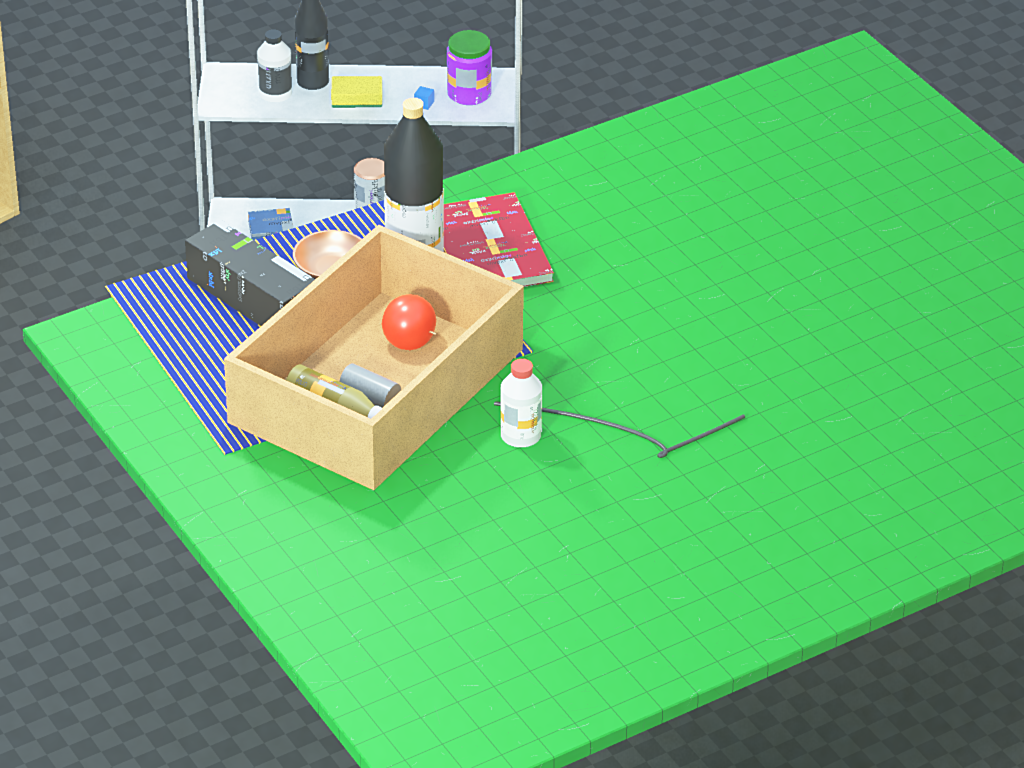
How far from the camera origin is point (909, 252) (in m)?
5.50

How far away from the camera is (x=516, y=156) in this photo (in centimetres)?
568.4

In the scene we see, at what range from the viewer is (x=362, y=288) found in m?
5.35

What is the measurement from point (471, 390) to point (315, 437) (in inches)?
10.53

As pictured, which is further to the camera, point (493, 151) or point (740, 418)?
point (493, 151)

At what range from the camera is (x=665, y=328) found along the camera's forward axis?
5.36m

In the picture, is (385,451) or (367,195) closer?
(385,451)

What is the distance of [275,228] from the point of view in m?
6.73

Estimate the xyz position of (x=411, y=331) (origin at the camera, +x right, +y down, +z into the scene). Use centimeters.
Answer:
(-14.8, -7.7, 524.9)

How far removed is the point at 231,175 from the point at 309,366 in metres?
1.71

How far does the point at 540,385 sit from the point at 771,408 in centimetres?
35.6

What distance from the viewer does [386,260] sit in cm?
536.0

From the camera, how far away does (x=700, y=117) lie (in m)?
5.77

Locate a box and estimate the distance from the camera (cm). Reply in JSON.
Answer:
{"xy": [242, 272], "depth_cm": 532.5}

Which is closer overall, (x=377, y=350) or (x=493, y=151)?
(x=377, y=350)

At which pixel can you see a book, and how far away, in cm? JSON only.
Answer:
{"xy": [495, 238], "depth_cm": 548.7}

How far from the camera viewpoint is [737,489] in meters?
5.08

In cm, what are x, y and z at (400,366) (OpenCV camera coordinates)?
(-16.4, -2.6, 527.3)

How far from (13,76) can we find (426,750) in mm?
2854
